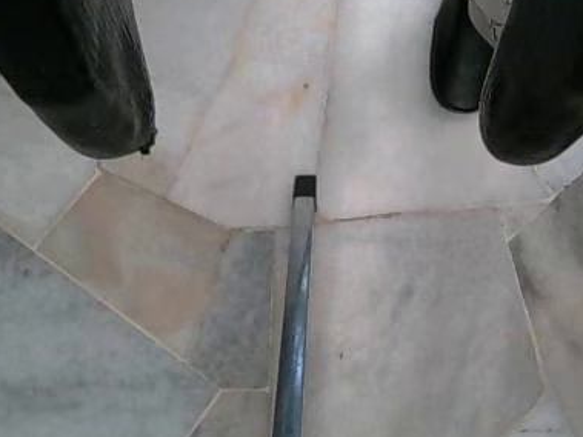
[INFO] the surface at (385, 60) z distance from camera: 60.9 centimetres
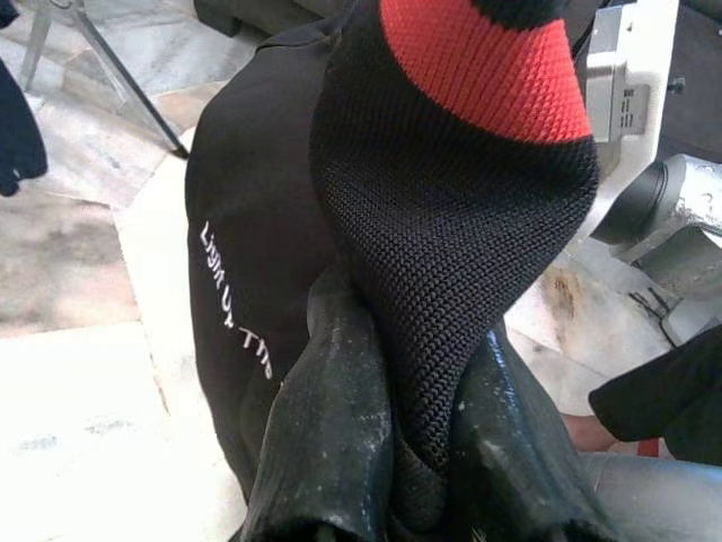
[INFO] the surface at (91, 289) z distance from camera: 85.2 centimetres
